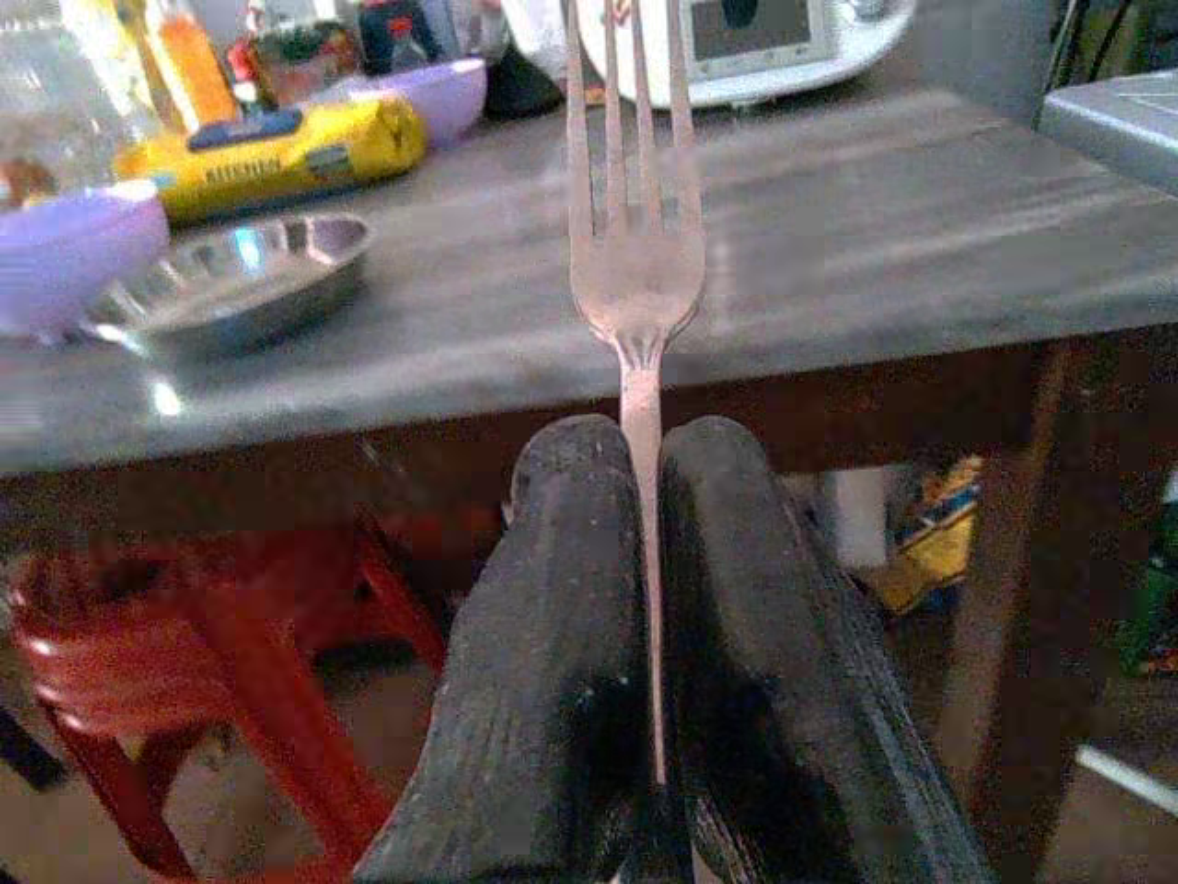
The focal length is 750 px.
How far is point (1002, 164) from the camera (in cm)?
38.5
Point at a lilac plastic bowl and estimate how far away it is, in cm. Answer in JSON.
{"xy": [70, 244], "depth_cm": 41.0}
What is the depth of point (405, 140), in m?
0.638
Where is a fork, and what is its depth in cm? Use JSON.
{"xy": [635, 267], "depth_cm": 12.7}
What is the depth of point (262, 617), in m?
0.660
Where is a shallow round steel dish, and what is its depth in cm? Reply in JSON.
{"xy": [230, 290], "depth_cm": 44.2}
